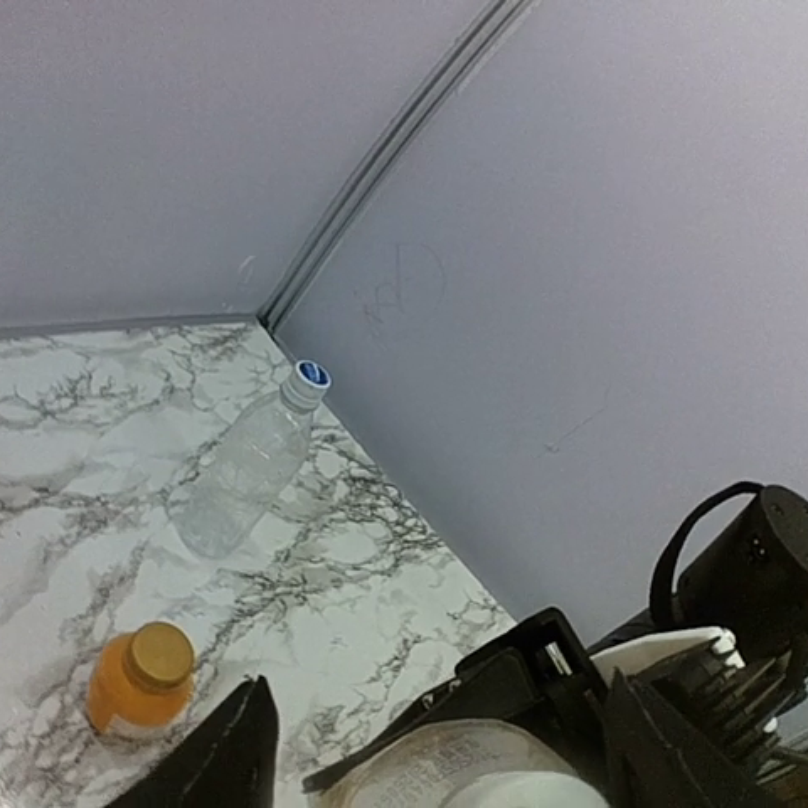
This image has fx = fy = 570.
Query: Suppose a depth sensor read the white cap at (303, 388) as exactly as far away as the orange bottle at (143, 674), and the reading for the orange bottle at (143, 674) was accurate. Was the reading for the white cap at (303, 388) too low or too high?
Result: too low
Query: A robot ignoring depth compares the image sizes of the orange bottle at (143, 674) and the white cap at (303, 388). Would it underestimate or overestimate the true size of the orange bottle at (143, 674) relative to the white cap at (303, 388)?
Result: overestimate
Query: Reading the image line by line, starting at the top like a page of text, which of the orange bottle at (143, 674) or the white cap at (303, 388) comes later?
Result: the orange bottle
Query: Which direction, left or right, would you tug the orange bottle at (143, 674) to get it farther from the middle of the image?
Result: left
